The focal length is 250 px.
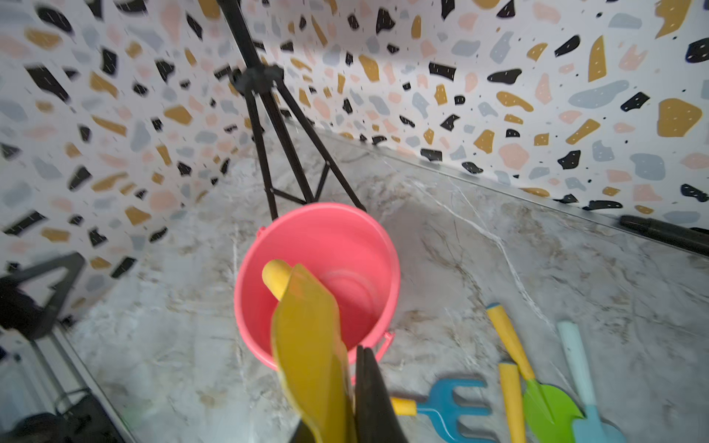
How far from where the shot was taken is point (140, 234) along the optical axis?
62.7cm

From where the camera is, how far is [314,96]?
2.306ft

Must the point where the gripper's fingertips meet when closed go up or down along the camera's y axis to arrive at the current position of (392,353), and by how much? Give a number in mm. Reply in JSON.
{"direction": "down", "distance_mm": 156}

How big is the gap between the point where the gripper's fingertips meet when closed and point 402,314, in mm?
376

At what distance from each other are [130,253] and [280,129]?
533 millimetres

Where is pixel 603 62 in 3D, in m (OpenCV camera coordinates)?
(0.364, -0.211, 0.354)

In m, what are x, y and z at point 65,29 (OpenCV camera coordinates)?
(-0.486, -0.305, 0.425)

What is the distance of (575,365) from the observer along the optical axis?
357mm

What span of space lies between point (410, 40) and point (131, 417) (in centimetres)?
79.8

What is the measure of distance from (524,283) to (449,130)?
0.327 m

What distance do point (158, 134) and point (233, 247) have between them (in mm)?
310

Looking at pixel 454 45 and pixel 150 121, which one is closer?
pixel 454 45

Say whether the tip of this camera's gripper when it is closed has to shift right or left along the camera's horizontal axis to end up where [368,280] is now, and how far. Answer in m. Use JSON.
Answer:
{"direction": "right", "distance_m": 0.036}

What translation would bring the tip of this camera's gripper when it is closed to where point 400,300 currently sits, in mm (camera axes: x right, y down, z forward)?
(95, 87, 361)

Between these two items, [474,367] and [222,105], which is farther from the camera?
[222,105]

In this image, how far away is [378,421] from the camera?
6.1cm

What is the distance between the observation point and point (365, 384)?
0.073 meters

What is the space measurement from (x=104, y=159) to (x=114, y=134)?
0.054m

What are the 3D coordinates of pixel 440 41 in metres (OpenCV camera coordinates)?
(0.167, -0.302, 0.450)

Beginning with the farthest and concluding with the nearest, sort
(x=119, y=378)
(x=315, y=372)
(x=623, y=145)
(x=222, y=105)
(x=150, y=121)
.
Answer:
(x=222, y=105) → (x=150, y=121) → (x=119, y=378) → (x=623, y=145) → (x=315, y=372)

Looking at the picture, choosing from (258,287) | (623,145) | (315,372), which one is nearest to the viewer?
(315,372)

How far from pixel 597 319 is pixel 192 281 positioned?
0.753m

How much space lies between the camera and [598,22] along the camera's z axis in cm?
33.3

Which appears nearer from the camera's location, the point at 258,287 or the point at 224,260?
the point at 258,287

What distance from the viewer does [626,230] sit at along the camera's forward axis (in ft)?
1.517

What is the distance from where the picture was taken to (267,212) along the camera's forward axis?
0.614 m

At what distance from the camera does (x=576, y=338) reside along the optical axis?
0.368m
